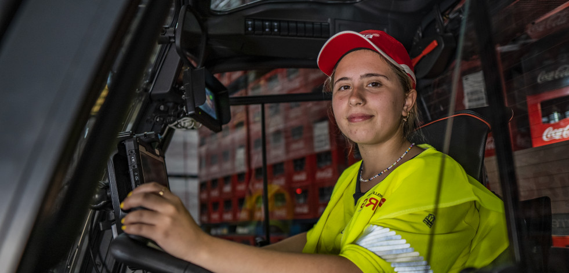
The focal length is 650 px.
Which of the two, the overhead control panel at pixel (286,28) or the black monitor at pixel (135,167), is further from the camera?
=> The overhead control panel.
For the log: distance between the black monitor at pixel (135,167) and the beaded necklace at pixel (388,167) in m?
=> 0.58 m.
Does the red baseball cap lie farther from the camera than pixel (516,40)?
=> Yes.
